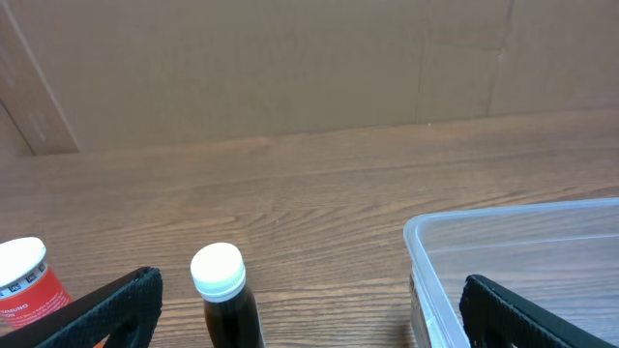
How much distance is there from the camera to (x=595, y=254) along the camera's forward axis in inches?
9.58

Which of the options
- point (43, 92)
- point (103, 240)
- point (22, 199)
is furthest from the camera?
point (43, 92)

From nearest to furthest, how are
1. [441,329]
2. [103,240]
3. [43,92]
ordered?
[441,329] → [103,240] → [43,92]

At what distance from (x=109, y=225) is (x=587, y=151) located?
2.281 feet

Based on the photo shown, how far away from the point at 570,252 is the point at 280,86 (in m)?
0.471

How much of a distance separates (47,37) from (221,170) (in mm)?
357

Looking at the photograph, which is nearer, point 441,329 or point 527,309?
point 527,309

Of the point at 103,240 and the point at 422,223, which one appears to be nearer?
the point at 422,223

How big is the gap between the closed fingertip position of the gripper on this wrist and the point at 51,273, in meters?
0.168

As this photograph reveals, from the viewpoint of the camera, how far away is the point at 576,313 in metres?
0.253

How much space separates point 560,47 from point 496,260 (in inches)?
20.95

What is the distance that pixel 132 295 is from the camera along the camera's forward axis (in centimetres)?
8.1

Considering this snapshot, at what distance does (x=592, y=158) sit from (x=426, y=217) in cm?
41.9

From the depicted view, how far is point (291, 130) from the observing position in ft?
2.004

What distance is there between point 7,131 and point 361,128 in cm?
66.8

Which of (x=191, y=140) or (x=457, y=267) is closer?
(x=457, y=267)

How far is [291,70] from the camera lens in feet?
1.821

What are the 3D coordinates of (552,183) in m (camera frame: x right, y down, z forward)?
(0.320, 0.011, 0.413)

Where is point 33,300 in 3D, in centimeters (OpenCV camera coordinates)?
(-14.5, 6.5, 16.2)

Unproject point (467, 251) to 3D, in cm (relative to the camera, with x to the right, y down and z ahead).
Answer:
(11.7, 5.8, 23.5)

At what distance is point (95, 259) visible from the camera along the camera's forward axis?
1.137 feet

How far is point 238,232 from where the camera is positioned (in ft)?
1.215

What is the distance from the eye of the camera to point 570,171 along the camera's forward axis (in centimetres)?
43.5

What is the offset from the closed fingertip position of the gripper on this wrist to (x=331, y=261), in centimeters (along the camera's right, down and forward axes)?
(2.1, 5.5, 22.6)

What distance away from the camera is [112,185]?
0.488 m

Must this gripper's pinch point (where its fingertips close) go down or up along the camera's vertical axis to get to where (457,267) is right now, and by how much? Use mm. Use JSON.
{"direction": "down", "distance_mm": 38}

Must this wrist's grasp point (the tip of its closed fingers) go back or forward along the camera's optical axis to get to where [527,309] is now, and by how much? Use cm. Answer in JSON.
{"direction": "back", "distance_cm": 2.5}
